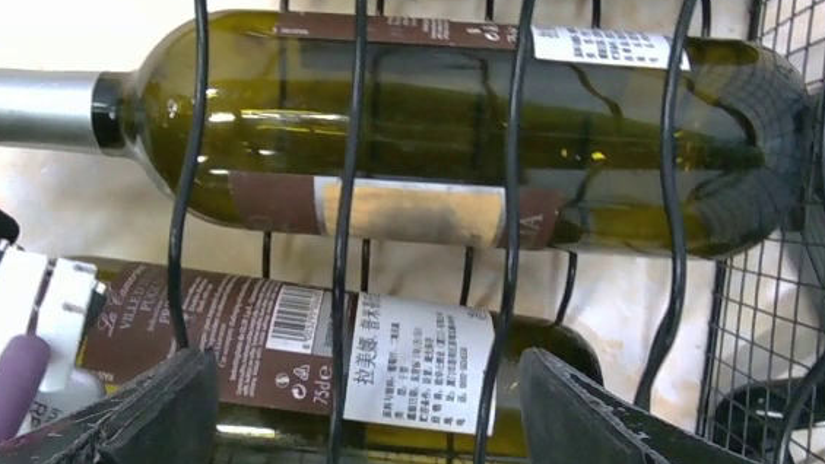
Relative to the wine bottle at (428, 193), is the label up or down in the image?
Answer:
Down.
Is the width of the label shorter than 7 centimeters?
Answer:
Yes.
